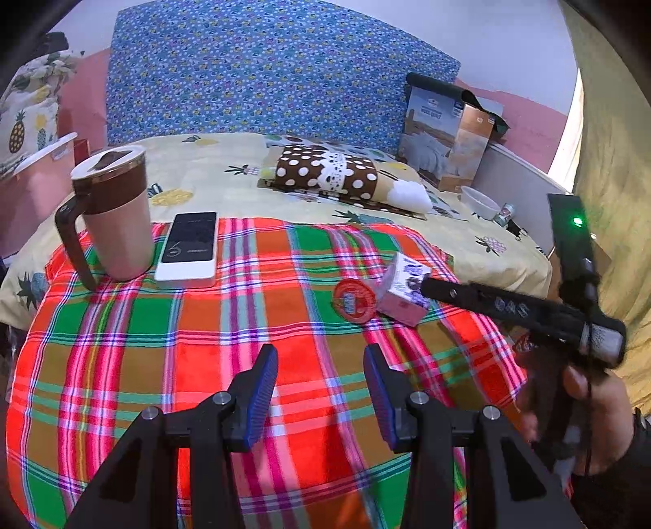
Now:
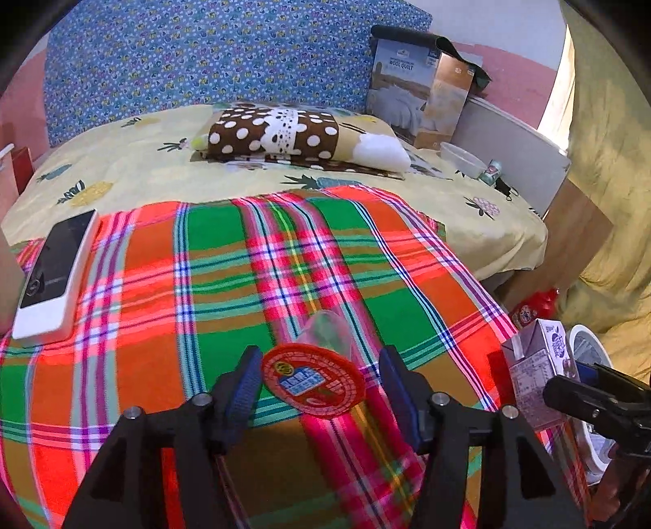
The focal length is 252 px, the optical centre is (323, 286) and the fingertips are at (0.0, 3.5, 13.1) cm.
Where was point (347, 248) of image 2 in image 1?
[386, 260]
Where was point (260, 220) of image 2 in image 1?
[339, 240]
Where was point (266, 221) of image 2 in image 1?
[343, 240]
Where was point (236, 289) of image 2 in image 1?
[330, 273]
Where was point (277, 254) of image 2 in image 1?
[349, 258]
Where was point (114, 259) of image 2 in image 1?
[247, 246]
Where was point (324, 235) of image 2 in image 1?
[374, 252]
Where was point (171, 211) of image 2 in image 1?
[280, 225]
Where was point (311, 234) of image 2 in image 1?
[367, 251]
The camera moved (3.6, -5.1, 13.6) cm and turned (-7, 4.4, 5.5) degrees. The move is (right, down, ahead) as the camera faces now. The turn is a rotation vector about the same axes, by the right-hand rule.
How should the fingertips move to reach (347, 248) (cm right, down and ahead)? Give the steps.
Match in image 1: (386, 260)
Lens distortion: small
Corrected for the turn = (386, 260) rotated by (7, -4.4, -5.5) degrees = (363, 224)
Parallax in y = 224 - 248 = -24 px
Pixels from centre = 224 - 286 = -62 px
Depth = (focal length * move down - pixels from centre * move ahead) / parallax = (252 * (-5.1) - (-62) * 13.6) / (-24) = (-1285.2 - (-843.2)) / (-24) = -442 / (-24) = 18.4 cm
Right of the camera = (x - centre x) * depth / focal length = (347 - 323) * 18.4 / 252 = 1.8 cm
Down from the camera = (y - centre y) * depth / focal length = (248 - 286) * 18.4 / 252 = -2.8 cm
From the fingertips = (right, down, depth) - fingertips = (1.8, -2.8, 18.4) - (0.0, 3.5, 13.1) = (1.8, -6.3, 5.3) cm
Would closing now pinch that exact spot? no
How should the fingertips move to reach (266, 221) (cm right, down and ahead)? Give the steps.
Match in image 1: (343, 240)
Lens distortion: small
Corrected for the turn = (343, 240) rotated by (7, -4.4, -5.5) degrees = (318, 207)
Parallax in x = 318 - 266 = 52 px
Pixels from centre = 318 - 323 = -5 px
Depth = (focal length * move right - pixels from centre * move ahead) / parallax = (252 * 3.6 - (-5) * 13.6) / 52 = (907.2 - (-68)) / 52 = 975.2 / 52 = 18.8 cm
Right of the camera ≈ -4.4 cm
Down from the camera ≈ -5.0 cm
From the fingertips = (right, down, depth) - fingertips = (-4.4, -5.0, 18.8) - (0.0, 3.5, 13.1) = (-4.4, -8.5, 5.7) cm
Would closing now pinch that exact spot? no
